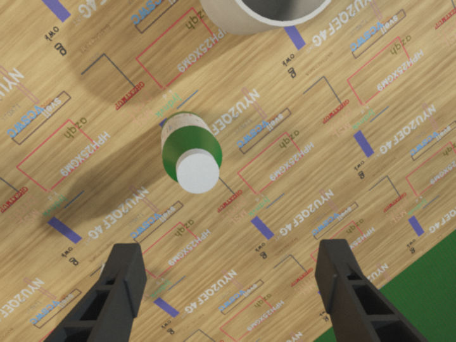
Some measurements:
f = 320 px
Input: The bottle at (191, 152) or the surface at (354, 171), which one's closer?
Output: The bottle at (191, 152) is nearer.
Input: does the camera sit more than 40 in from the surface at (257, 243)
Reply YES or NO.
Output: NO.
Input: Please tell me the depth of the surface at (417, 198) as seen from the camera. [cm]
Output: Maybe 43.6 cm.
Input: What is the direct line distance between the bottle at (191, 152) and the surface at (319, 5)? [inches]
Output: It comes to 5.3 in.
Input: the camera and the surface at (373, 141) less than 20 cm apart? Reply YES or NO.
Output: NO.
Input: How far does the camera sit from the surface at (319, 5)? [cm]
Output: 22.3 cm, roughly.
